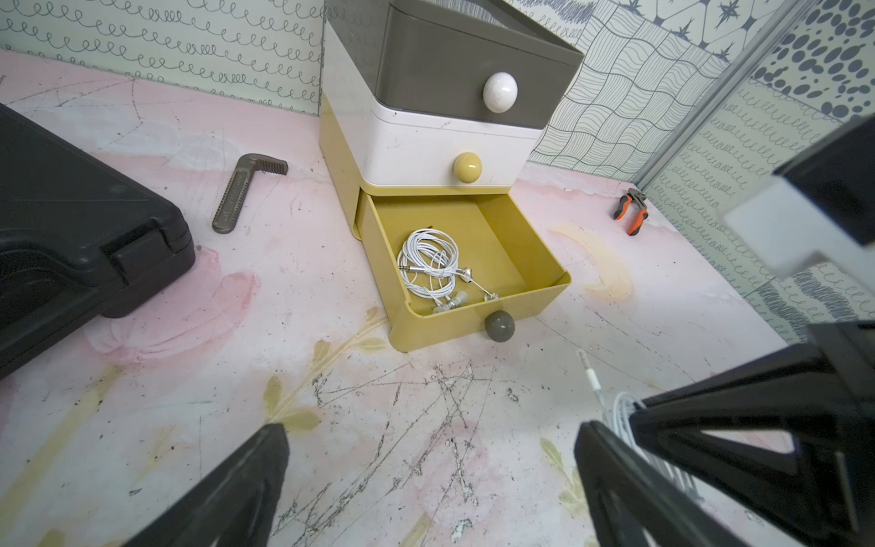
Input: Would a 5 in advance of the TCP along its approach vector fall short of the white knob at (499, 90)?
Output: yes
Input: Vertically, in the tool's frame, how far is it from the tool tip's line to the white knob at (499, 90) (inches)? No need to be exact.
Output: up: 4 in
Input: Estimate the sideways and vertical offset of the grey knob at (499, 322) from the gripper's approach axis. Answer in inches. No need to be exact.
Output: right: 3 in, down: 3 in
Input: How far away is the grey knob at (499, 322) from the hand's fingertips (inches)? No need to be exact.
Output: about 8 in
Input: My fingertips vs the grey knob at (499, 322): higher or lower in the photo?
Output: lower
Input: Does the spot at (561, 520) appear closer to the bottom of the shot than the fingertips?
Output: yes
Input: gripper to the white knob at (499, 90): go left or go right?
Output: right
